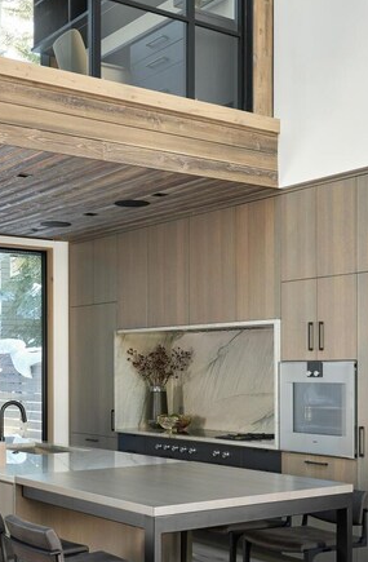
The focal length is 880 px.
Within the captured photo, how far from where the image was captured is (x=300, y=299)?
557cm

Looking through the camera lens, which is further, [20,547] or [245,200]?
[245,200]

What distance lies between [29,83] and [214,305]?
2.36 m

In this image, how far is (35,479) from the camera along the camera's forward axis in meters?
3.83

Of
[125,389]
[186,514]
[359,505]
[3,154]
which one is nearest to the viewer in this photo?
[186,514]

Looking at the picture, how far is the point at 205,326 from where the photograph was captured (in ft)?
21.0

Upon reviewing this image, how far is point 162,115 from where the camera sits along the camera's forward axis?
5.07 m

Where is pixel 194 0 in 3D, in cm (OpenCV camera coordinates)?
(6, -173, 548)

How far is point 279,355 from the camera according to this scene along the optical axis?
5.72 m

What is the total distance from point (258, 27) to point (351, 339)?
2118 millimetres

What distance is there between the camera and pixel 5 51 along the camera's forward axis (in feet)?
15.4

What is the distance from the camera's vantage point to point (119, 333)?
751cm

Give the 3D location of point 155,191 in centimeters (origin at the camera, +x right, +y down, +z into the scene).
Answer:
(-18, -58, 574)

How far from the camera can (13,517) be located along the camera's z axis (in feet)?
10.9

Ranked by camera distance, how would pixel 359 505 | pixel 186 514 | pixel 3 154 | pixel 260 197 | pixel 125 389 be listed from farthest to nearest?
1. pixel 125 389
2. pixel 260 197
3. pixel 3 154
4. pixel 359 505
5. pixel 186 514

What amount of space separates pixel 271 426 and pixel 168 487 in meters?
2.98

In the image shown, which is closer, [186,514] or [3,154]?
[186,514]

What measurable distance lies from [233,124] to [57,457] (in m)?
2.26

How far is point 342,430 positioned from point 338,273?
0.94 meters

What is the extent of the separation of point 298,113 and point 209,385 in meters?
2.54

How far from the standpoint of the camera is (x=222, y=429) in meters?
6.98

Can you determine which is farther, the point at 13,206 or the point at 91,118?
the point at 13,206

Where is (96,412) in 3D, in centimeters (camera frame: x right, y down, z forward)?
(-78, 117, 777)
